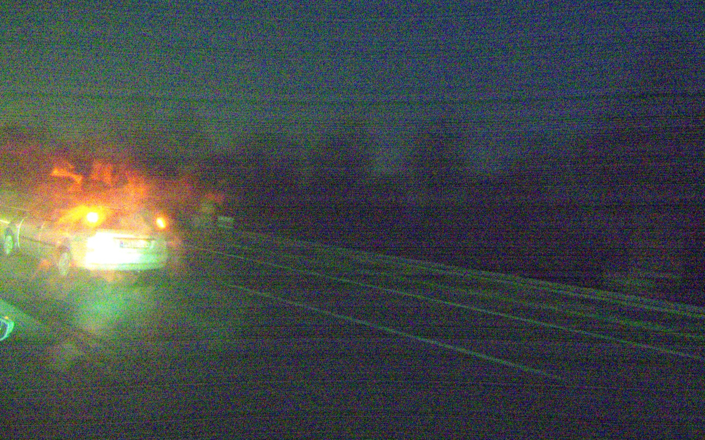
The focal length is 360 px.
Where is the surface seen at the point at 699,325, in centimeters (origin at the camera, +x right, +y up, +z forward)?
(1046, -278, 1097)

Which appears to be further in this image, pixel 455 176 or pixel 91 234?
pixel 455 176

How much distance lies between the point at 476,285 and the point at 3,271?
13.1 metres

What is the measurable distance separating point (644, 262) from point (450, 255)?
9131 millimetres

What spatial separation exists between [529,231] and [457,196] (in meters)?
4.21

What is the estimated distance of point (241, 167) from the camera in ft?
90.0

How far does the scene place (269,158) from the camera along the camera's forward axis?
2874 centimetres

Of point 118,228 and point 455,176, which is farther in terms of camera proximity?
point 455,176

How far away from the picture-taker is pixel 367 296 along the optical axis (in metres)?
8.64

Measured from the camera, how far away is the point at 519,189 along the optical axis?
1783 cm

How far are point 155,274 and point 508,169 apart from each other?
59.1 ft

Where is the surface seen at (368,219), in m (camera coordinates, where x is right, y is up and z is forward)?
(0.96, 0.66, 23.86)

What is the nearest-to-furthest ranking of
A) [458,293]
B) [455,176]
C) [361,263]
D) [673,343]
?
[673,343], [458,293], [361,263], [455,176]

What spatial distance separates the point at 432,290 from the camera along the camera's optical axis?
11.4 m

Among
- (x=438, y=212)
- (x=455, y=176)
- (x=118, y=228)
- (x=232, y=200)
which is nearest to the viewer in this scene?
(x=118, y=228)

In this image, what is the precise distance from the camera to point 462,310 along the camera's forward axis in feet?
27.6

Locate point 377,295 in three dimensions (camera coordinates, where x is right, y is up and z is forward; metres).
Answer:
(0.58, -1.57, 8.95)

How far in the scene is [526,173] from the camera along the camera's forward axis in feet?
60.9

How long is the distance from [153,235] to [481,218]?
18.2 m

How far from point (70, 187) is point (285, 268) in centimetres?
3808

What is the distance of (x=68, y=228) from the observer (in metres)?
6.17

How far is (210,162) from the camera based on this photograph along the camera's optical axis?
31.0 meters

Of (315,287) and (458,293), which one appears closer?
(315,287)
